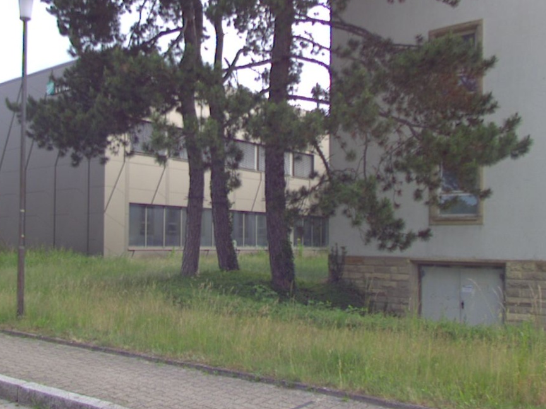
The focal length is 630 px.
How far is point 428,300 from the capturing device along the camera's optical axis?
19.7 meters

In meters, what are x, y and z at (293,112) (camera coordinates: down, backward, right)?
(-1.71, -12.25, 0.36)

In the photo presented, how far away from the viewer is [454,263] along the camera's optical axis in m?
18.9

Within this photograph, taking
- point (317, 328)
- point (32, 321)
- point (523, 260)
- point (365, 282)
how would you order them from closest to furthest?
point (32, 321), point (317, 328), point (523, 260), point (365, 282)

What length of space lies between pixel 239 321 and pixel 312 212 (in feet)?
11.4

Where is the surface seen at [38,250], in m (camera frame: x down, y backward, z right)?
(1.98, -26.84, -10.41)

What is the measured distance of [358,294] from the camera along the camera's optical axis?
67.2ft

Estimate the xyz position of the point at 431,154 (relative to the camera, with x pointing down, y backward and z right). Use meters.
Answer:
(-1.01, -13.74, 3.27)

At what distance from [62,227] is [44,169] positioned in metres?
3.40

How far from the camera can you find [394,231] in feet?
46.2

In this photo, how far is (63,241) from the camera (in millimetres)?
29946

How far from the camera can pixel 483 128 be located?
1560 centimetres

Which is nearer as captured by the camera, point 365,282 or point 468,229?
point 468,229

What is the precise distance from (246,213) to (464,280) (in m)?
19.3

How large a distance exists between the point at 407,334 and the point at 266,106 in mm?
5096

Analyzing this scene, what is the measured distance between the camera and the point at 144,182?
30.6 m

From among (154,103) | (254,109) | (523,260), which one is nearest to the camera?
(154,103)

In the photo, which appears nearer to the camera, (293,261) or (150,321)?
(150,321)

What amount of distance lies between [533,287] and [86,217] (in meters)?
19.3

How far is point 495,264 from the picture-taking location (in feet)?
59.9

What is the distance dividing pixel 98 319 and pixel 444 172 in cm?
777

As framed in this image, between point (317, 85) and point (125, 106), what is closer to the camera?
point (125, 106)

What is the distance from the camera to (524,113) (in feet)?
59.3
